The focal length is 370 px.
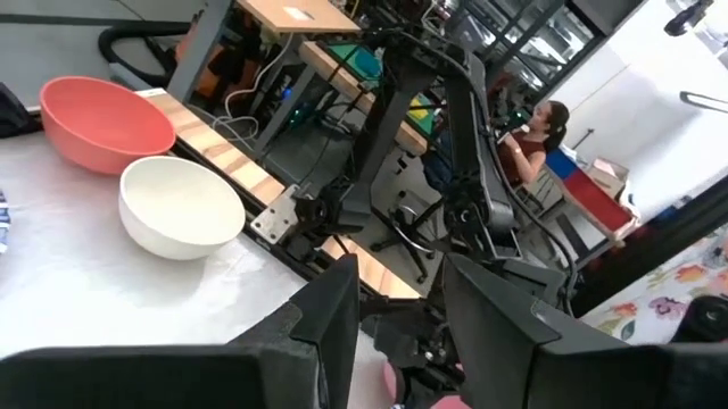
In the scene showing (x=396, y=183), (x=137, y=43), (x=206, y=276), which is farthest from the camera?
(x=396, y=183)

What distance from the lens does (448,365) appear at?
0.39 meters

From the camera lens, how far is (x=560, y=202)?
3.78m

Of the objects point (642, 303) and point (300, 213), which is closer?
point (300, 213)

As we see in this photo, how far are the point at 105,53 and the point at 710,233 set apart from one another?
2.62m

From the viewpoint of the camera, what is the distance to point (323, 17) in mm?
2273

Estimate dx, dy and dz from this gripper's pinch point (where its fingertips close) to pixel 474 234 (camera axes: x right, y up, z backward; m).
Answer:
(0.108, -0.010, -0.297)

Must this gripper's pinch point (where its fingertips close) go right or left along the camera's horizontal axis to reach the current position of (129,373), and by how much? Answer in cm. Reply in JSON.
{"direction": "left", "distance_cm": 3.4}

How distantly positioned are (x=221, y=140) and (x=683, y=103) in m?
4.37

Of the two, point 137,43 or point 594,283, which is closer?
point 594,283

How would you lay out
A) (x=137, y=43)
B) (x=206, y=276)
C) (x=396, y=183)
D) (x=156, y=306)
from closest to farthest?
(x=156, y=306) → (x=206, y=276) → (x=137, y=43) → (x=396, y=183)

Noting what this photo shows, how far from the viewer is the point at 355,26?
2.81 metres

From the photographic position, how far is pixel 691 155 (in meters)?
3.46

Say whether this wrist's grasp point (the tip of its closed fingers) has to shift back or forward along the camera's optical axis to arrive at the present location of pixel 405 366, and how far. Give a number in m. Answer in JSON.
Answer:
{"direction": "forward", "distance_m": 0.271}

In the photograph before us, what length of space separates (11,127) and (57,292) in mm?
230

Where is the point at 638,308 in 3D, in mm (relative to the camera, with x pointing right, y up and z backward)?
(1737, -644, -2334)

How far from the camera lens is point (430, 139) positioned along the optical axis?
6.314 feet

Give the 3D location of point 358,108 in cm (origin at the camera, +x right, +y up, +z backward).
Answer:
(-4.2, 48.7, -180.3)

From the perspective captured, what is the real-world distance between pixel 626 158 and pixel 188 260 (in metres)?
4.32

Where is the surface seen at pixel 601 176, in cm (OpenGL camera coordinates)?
(215.8, 29.0, -337.6)

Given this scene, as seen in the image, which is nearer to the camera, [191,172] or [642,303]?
[191,172]

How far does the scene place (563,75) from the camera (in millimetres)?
3888

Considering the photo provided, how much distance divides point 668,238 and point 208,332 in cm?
58.4

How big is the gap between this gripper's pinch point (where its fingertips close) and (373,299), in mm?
515

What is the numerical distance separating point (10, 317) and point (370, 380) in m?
0.42

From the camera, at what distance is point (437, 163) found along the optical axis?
90.51 inches

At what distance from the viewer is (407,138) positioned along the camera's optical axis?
70.38 inches
